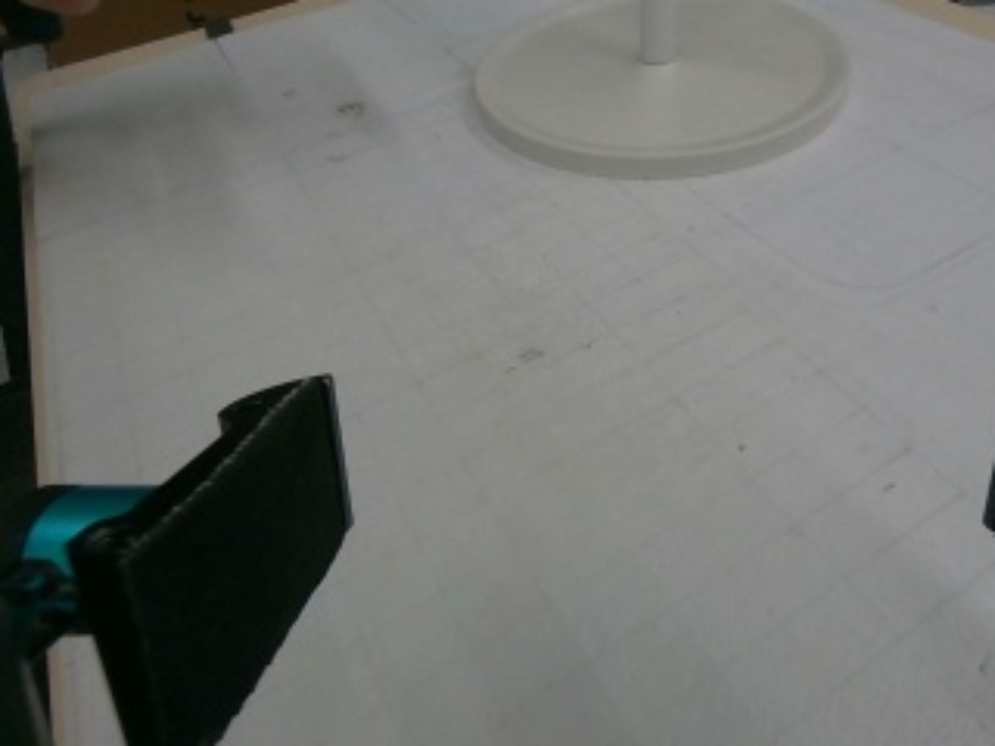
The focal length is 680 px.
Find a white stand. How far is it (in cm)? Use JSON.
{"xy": [682, 107], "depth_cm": 33.7}
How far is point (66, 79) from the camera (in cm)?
45.5
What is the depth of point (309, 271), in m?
0.29
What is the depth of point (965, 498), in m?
0.19
